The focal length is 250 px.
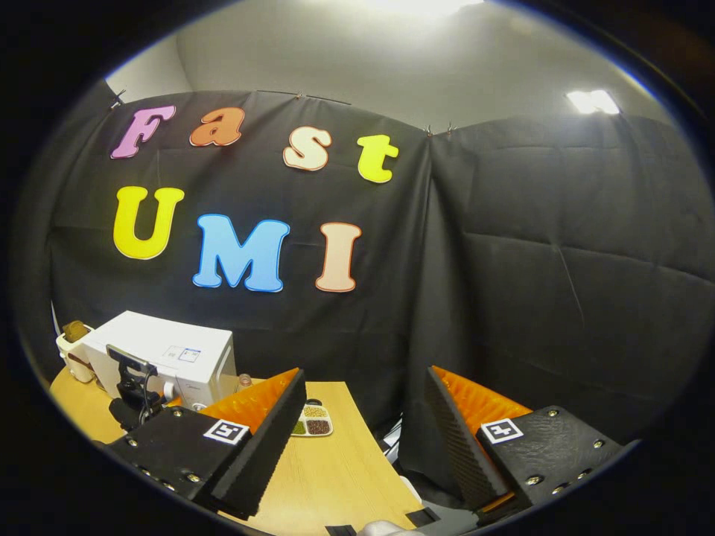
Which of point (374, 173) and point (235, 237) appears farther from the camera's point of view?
point (374, 173)

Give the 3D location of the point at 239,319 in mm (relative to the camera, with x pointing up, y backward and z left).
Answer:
(-222, -817, 454)

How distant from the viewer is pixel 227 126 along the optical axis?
0.716 metres

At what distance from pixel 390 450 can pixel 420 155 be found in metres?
1.829

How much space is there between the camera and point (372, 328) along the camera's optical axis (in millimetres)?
1010

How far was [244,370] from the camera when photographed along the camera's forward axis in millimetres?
820

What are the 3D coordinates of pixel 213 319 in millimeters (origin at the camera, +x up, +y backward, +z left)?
(-221, -777, 555)

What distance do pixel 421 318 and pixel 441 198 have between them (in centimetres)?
54.0

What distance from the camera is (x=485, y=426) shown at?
65 millimetres

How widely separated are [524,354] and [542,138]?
74.4cm

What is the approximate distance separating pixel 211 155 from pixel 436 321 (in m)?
1.123

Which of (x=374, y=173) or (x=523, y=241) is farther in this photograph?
(x=374, y=173)

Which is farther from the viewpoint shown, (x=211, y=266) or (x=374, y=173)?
(x=374, y=173)

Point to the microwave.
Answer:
(167, 357)

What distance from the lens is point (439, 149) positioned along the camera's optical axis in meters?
0.943

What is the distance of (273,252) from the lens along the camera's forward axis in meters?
0.856

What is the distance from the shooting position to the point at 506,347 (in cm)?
53.4

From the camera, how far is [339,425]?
1.920 ft
